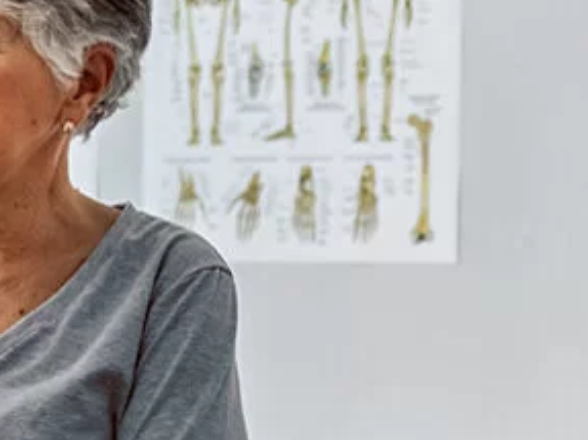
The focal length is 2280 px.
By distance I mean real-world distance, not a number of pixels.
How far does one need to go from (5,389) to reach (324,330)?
174 cm

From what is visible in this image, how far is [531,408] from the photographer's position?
3.33 m

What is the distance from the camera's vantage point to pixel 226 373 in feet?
5.72

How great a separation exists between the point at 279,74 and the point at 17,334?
5.66 ft

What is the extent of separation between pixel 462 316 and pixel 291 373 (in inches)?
10.8

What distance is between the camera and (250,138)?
11.3 feet

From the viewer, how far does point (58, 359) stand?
1722 mm

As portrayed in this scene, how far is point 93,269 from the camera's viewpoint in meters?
1.77

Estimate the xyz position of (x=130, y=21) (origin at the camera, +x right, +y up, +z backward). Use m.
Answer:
(-0.13, 0.16, -1.80)

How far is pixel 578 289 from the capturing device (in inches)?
130

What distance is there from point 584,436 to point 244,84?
0.70 m

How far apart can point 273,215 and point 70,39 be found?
66.8 inches

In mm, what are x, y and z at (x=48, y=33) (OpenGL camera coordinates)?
(-186, 142, -1738)

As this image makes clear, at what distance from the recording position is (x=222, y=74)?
3451 millimetres

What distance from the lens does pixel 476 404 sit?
3.35m

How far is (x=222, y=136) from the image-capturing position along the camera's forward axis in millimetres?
3457

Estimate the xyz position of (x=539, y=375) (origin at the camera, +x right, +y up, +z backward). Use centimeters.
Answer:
(34, -22, -332)
